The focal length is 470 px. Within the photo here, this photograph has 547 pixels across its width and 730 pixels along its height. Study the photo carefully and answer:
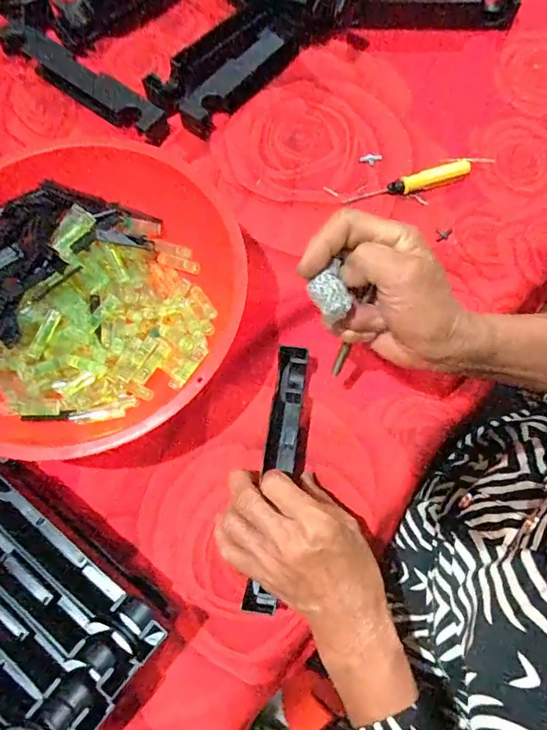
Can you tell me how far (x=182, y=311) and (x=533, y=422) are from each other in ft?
1.02

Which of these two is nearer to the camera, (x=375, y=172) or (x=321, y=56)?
(x=375, y=172)

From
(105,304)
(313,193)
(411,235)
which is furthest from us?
(313,193)

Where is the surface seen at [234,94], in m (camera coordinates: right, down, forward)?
(-0.038, -0.265, 0.494)

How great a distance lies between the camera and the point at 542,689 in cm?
18.2

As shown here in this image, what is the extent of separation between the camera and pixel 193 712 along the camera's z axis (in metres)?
0.31

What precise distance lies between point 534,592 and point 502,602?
18mm

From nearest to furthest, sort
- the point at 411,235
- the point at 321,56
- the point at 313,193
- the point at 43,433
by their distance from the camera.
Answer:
the point at 411,235
the point at 43,433
the point at 313,193
the point at 321,56

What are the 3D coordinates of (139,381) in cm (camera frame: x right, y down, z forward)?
(-10.5, 1.4, 37.9)

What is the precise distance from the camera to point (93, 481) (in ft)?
1.22

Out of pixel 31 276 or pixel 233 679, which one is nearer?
pixel 233 679

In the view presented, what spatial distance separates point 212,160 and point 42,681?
1.454 feet

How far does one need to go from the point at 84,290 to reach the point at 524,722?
0.40 m

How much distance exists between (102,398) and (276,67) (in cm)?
37.6

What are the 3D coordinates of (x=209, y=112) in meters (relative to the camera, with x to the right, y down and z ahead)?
(-0.062, -0.245, 0.489)

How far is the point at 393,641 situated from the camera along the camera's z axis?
281 millimetres

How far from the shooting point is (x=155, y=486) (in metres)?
0.37

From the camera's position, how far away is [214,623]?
33.2 cm

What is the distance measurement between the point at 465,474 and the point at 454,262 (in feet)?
0.61

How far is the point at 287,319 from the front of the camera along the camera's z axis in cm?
41.4

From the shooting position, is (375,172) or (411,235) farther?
(375,172)

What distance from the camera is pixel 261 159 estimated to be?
47.5cm

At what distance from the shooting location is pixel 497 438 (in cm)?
40.8
